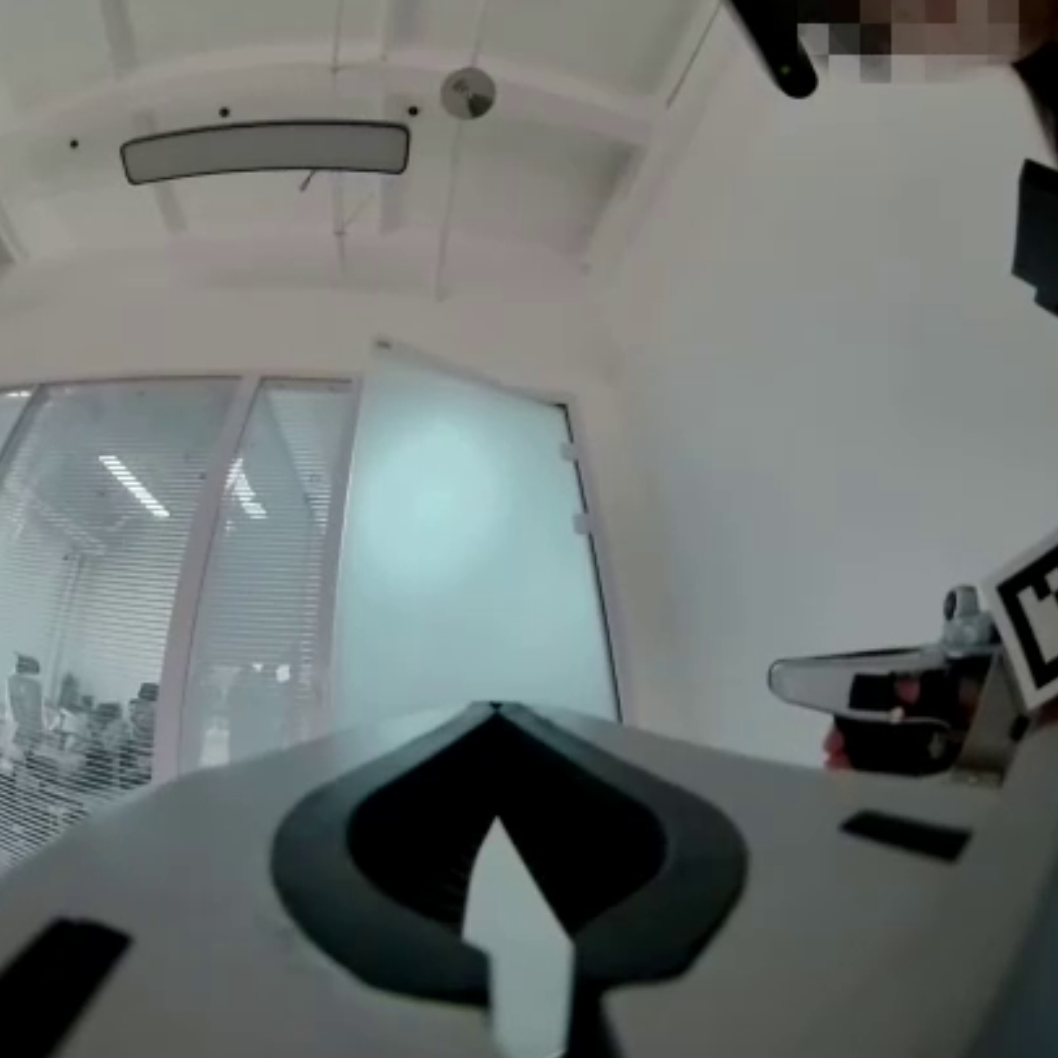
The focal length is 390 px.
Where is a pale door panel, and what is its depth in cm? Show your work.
Position in the image: (454, 545)
Endpoints: (342, 542), (587, 535)
Apparent span = sqrt((587 - 342)**2 + (542 - 535)**2) = 245 px
Physical span ~ 88.0 cm
Distance from the camera = focal length * physical span / apparent span = 390 * 88.0 / 245 = 140.1 cm
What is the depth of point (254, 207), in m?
1.813
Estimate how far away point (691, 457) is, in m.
1.352
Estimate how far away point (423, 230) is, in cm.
224.1
